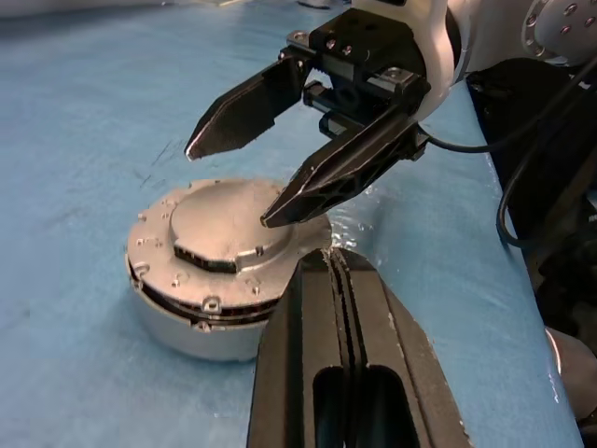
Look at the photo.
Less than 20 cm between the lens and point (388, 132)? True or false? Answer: true
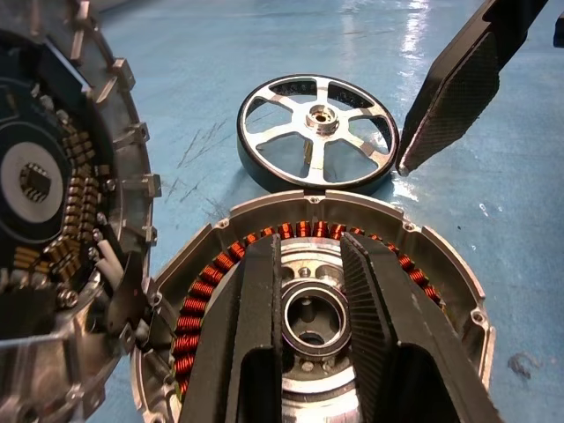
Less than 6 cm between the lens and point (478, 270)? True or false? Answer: false
